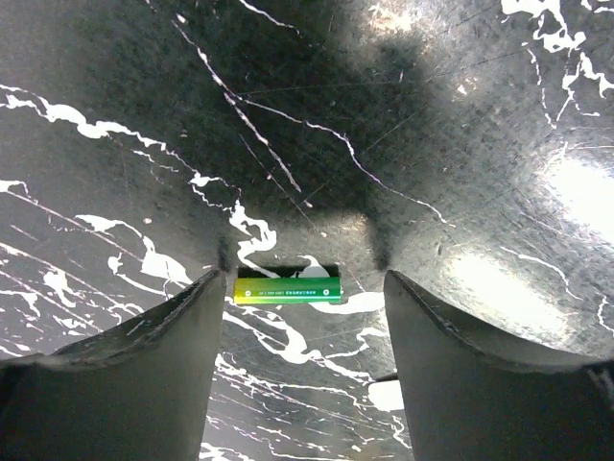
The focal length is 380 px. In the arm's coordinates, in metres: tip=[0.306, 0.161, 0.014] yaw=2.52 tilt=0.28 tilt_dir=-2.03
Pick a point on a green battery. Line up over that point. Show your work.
Green battery: at (295, 290)
Spot straight below the gripper: (306, 283)
Gap right in the picture ≈ -0.005 m
Gap up in the picture ≈ -0.003 m
Picture right, in the arm's axes = (cos(yaw), sin(yaw)) = (cos(2.52), sin(2.52)) = (-0.813, 0.582)
Picture up, in the arm's axes = (-sin(yaw), cos(yaw)) = (-0.582, -0.813)
Move = gap right · picture right + gap up · picture up = -0.005 · (-0.813, 0.582) + (-0.003) · (-0.582, -0.813) = (0.006, 0.000) m
New position = tip + move = (0.306, 0.161) + (0.006, 0.000) = (0.312, 0.161) m
Distance to move = √(0.006² + 0.000²) = 0.006 m
Already lined up (within 0.02 m)? 0.006 < 0.02, so yes
